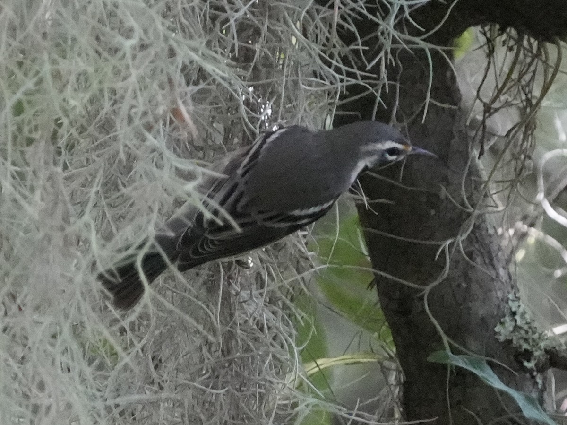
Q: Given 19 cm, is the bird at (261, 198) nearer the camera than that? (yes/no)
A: No
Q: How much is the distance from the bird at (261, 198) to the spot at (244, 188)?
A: I'd say 0.7 cm.
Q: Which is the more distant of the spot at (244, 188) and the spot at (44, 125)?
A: The spot at (244, 188).
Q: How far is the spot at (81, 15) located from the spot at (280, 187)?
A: It's about 11.6 cm.
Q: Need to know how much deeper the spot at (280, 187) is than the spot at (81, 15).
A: 9.1 cm.
